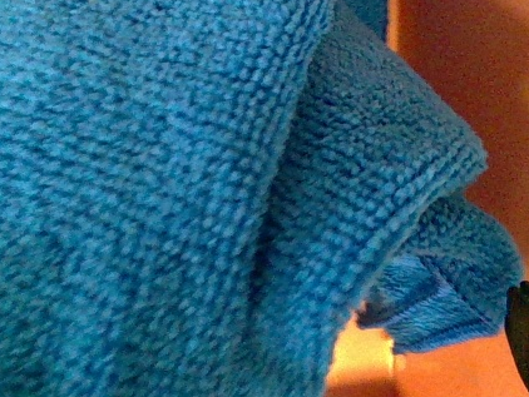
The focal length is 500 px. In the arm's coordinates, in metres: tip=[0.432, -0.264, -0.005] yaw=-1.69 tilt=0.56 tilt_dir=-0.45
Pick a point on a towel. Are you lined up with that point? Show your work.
Towel: at (177, 160)
Where the gripper would land: (287, 294)
Offset right in the image ≈ -0.025 m
Offset up in the image ≈ 0.025 m
Image right, in the arm's axes = (cos(yaw), sin(yaw)) = (cos(-1.69), sin(-1.69)) = (-0.119, -0.993)
Image up, in the arm's axes = (-sin(yaw), cos(yaw)) = (0.993, -0.119)
Move = offset right * image right + offset up * image up = -0.025 * (-0.119, -0.993) + 0.025 * (0.993, -0.119) = (0.028, 0.022) m
New position = tip + move = (0.432, -0.264) + (0.028, 0.022) = (0.460, -0.242) m
Length of the move = sqrt(0.028^2 + 0.022^2) = 0.036 m
Lined up (within 0.02 m)? 0.036 >= 0.02, so no
